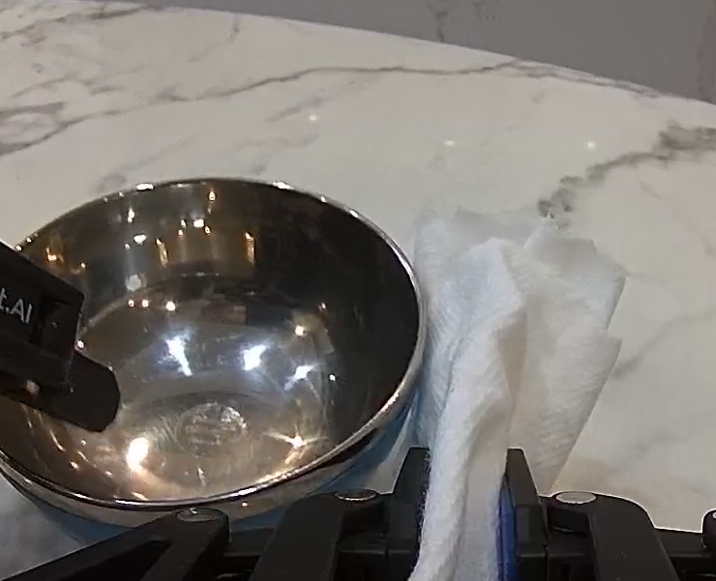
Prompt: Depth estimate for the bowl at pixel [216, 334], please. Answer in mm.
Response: 223mm

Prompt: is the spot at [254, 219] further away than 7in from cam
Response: yes

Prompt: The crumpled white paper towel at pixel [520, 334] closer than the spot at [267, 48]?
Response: yes

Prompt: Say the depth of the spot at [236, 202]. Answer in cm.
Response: 22.5cm

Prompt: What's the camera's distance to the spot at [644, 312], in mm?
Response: 306mm

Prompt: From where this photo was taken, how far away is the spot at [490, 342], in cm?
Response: 14.1cm

